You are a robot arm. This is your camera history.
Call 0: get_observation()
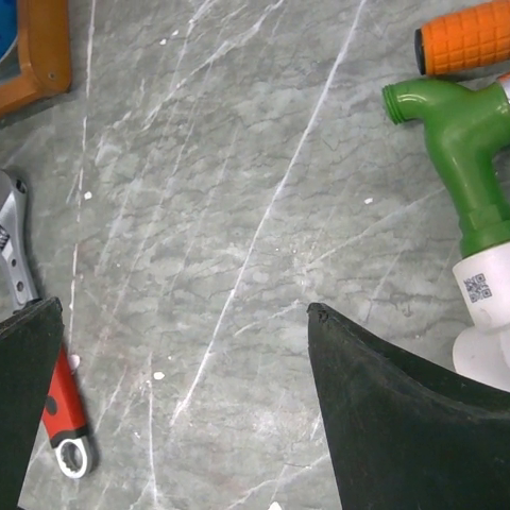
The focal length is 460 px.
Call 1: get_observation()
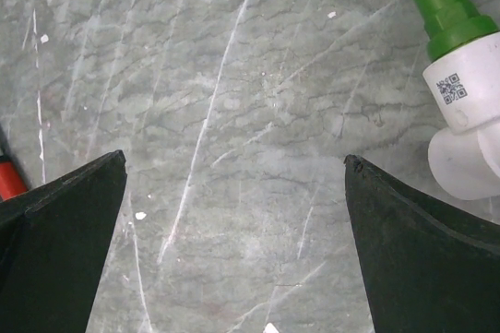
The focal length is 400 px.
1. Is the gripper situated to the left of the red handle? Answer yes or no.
No.
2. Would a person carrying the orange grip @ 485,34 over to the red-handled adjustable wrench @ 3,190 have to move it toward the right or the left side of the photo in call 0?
left
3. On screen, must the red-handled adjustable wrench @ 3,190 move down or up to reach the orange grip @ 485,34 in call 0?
up
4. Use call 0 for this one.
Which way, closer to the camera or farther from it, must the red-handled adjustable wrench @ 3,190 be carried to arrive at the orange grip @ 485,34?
closer
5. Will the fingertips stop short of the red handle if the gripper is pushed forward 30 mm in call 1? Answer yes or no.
Yes.
